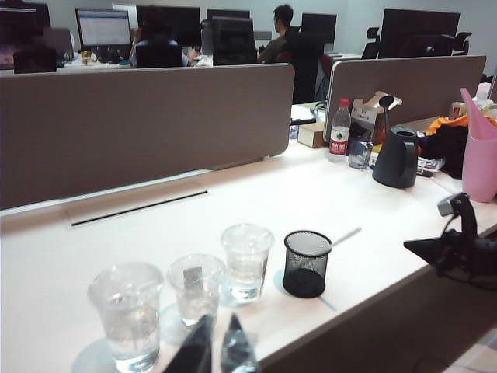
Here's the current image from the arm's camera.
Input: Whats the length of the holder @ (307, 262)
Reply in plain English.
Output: In real life, the holder @ (307, 262) is about 5.0 inches long.
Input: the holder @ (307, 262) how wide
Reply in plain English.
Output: The width across the holder @ (307, 262) works out to 3.1 inches.
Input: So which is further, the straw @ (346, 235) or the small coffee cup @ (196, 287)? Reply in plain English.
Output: Between the straw @ (346, 235) and the small coffee cup @ (196, 287), the more distant from the lens is the straw.
